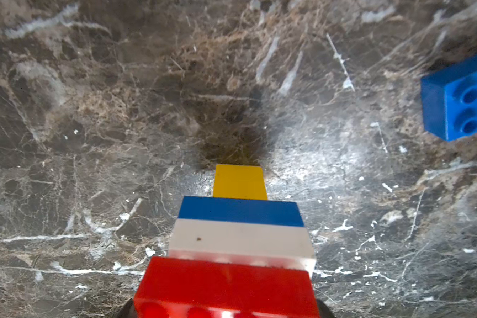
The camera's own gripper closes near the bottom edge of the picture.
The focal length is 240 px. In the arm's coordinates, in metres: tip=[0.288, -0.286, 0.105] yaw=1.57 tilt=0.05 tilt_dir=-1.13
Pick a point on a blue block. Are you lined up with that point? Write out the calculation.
Blue block: at (469, 93)
Where the gripper would land: (223, 315)
Error right in the image ≈ 0.121 m
Error up in the image ≈ 0.068 m
Image right, in the arm's axes = (cos(yaw), sin(yaw)) = (cos(1.57), sin(1.57)) = (0.001, 1.000)
Image up, in the arm's axes = (-sin(yaw), cos(yaw)) = (-1.000, 0.001)
Move = error right · image right + error up · image up = 0.121 · (0.001, 1.000) + 0.068 · (-1.000, 0.001) = (-0.068, 0.121) m
New position = tip + move = (0.288, -0.286) + (-0.068, 0.121) = (0.220, -0.165) m
Length of the move = √((-0.068)² + 0.121²) = 0.139 m
Lined up (within 0.02 m)? 0.139 ≥ 0.02, so no
